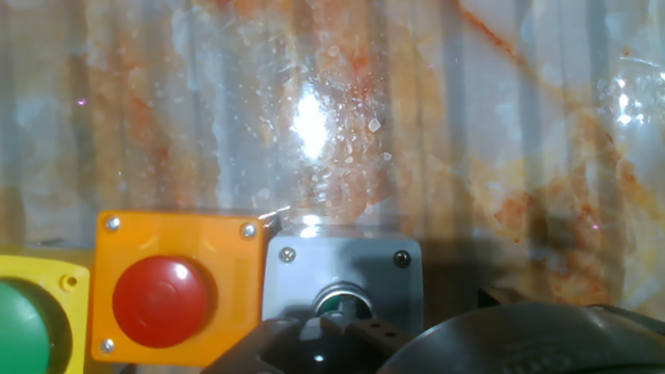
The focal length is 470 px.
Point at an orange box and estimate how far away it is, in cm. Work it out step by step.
Location: (179, 276)
Edges: (92, 285), (260, 294)
Apparent size = √((260 - 92)² + (294 - 285)²) = 168 px
True size ≈ 8.0 cm
Distance from the camera = focal length × true size / apparent size = 470 × 8.0 / 168 = 22.4 cm
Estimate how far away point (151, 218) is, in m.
0.226
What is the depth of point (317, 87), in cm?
28.8
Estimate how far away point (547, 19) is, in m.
0.290
